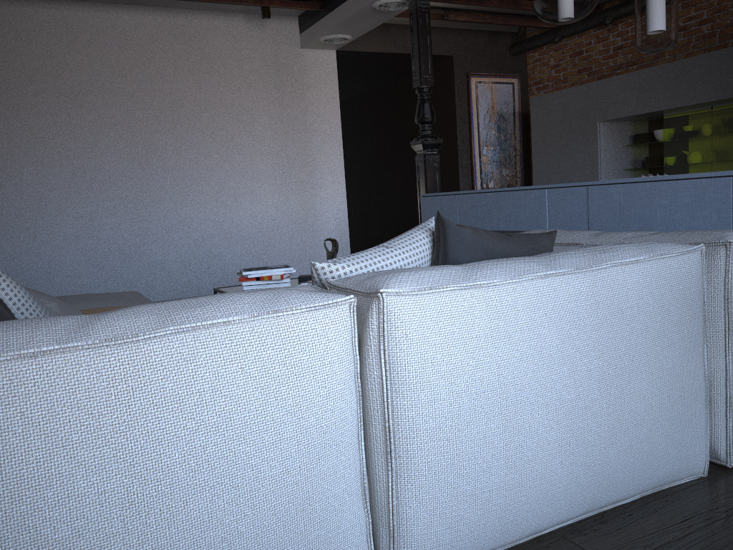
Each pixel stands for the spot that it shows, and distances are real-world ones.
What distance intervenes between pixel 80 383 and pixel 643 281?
4.27ft

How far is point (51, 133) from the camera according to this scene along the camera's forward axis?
556 centimetres

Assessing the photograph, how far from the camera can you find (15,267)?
18.1ft

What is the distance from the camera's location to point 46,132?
18.2 feet

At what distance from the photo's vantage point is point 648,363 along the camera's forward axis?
158 cm

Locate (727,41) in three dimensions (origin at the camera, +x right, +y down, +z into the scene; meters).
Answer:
(3.22, -2.11, 5.65)

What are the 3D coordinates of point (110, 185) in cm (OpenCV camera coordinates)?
(-234, -86, 581)

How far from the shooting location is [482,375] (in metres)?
1.35

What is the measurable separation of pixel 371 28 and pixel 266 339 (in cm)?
539

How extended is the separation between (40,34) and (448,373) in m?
5.60

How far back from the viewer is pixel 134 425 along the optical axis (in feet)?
3.39

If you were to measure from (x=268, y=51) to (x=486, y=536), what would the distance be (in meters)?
5.88

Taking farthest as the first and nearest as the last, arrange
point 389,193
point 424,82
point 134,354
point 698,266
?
point 389,193 → point 424,82 → point 698,266 → point 134,354

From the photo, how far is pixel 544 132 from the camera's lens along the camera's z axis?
680cm

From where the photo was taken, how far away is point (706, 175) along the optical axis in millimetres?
2777

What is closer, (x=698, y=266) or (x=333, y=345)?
(x=333, y=345)

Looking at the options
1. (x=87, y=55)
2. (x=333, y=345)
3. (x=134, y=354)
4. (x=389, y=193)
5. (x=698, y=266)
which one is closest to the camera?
(x=134, y=354)

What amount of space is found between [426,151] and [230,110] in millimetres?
2272

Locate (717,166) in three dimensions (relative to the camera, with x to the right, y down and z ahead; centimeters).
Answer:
(303, -97, 548)

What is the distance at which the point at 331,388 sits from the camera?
3.97 feet

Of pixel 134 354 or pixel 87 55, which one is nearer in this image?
pixel 134 354

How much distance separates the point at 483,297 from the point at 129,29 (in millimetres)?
5529

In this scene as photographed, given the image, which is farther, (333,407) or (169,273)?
(169,273)
